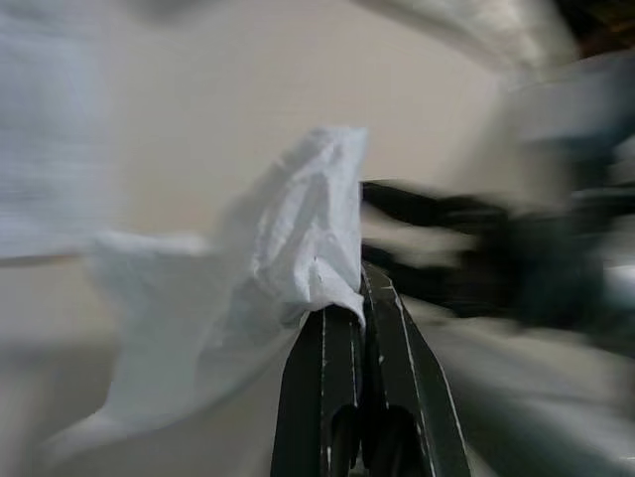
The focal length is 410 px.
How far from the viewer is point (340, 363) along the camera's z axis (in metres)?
0.07

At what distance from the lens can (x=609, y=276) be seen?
7.29 inches

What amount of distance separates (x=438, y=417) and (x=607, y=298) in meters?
0.17

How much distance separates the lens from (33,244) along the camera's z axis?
17.0 centimetres

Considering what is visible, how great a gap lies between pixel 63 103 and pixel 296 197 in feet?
0.59

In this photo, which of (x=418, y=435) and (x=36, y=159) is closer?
(x=418, y=435)

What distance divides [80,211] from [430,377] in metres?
0.18

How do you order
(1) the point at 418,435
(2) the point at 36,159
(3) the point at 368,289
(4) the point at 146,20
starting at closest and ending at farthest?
1. (1) the point at 418,435
2. (3) the point at 368,289
3. (2) the point at 36,159
4. (4) the point at 146,20

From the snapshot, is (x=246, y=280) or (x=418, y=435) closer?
(x=418, y=435)

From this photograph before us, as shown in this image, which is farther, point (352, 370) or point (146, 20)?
point (146, 20)

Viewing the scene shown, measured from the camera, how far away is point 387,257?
20.0 centimetres

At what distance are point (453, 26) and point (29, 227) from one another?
531 mm

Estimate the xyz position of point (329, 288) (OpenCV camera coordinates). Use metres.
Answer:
(0.002, 0.010, 0.078)

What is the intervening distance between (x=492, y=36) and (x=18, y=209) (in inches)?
23.68

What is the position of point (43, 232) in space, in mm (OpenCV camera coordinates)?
(-119, -3, 174)

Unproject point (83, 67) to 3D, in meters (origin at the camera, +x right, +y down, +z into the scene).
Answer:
(-0.134, -0.097, 0.230)

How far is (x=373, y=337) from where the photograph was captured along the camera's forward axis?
7.3 centimetres

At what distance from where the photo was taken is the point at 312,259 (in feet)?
0.28

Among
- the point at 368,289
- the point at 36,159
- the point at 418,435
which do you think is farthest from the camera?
the point at 36,159

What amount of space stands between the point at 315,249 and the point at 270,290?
0.01 metres

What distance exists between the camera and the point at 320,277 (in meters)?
0.08

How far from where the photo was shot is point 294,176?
10.8cm

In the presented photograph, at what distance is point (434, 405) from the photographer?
64 mm
